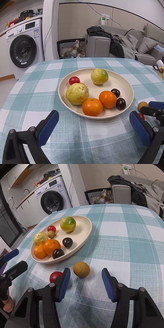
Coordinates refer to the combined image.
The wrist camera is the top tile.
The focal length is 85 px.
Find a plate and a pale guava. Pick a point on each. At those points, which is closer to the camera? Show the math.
Plate: pixel (129, 88), depth ≈ 22.3 cm
Pale guava: pixel (77, 93), depth ≈ 16.2 cm
Comparison: 16.2 < 22.3
Answer: pale guava
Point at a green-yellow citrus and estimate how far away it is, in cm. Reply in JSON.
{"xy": [99, 76], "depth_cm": 22.9}
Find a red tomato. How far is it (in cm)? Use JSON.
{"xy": [74, 80], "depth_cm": 22.5}
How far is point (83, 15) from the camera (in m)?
1.175
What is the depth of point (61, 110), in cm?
18.0
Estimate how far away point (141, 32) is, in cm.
106.4
